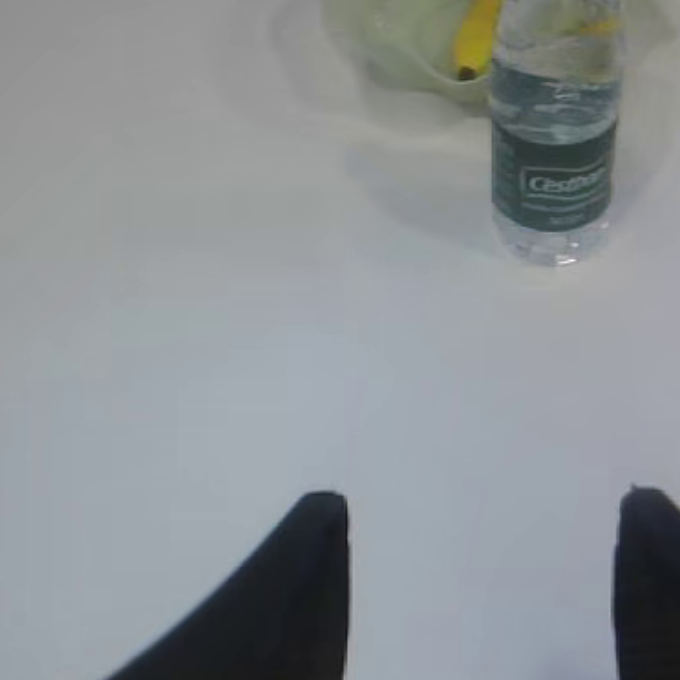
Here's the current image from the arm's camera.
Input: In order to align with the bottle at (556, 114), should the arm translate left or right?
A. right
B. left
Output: A
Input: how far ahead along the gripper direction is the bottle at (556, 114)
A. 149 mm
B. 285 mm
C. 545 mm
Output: B
